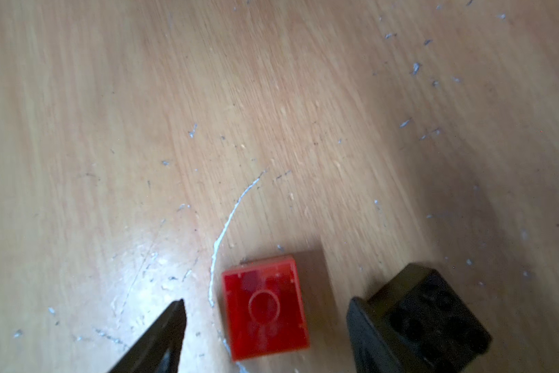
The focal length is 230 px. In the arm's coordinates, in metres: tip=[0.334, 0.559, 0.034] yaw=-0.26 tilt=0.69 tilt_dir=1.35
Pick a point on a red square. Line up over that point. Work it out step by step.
Red square: pixel (266, 320)
Going straight down, the gripper lands at: (261, 311)
Error right in the image ≈ 0.002 m
Error up in the image ≈ -0.004 m
Image right, in the arm's axes = (cos(yaw), sin(yaw)) = (cos(-0.26), sin(-0.26)) = (0.966, -0.257)
Image up, in the arm's axes = (-sin(yaw), cos(yaw)) = (0.257, 0.966)
Move = error right × image right + error up × image up = 0.002 × (0.966, -0.257) + (-0.004) × (0.257, 0.966) = (0.001, -0.004) m
Goal = tip + move = (0.334, 0.559) + (0.001, -0.004) = (0.335, 0.555) m
Length of the move = √(0.001² + (-0.004)²) = 0.004 m
Already lined up (within 0.02 m)? 0.004 < 0.02, so yes
